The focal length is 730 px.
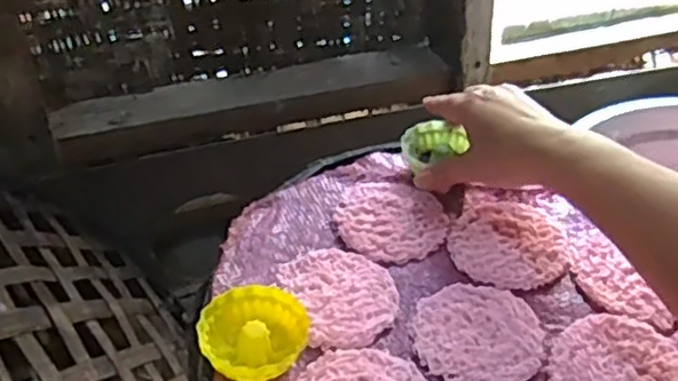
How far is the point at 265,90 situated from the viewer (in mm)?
880

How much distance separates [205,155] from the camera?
83.5cm

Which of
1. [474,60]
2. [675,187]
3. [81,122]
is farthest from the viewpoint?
[474,60]

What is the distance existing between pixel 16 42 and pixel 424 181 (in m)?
0.396

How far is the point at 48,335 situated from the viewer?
55.4cm

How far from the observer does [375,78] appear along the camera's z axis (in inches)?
34.60

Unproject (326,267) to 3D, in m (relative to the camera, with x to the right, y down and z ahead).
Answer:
(-0.008, 0.050, 0.483)

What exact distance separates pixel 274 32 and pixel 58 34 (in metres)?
0.246

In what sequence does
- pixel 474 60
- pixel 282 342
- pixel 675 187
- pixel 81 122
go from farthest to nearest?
pixel 474 60 > pixel 81 122 > pixel 282 342 > pixel 675 187

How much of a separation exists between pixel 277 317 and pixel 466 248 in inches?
5.56

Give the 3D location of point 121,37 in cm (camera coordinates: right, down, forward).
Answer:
(-25.1, -17.8, 85.7)

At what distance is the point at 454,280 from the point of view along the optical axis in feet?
1.579

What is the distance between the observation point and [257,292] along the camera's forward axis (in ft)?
1.464

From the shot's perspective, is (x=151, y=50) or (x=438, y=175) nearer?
(x=438, y=175)

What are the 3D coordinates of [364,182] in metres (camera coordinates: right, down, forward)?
(0.020, -0.006, 0.551)

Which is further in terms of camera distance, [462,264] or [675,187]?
[462,264]

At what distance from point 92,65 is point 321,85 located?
268 mm

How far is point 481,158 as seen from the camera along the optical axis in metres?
0.484

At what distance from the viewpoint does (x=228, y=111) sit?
0.839 m

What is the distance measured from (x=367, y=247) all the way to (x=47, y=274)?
271mm

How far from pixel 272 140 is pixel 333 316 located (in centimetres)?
42.6

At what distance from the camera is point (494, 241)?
0.498 metres

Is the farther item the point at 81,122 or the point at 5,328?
the point at 81,122
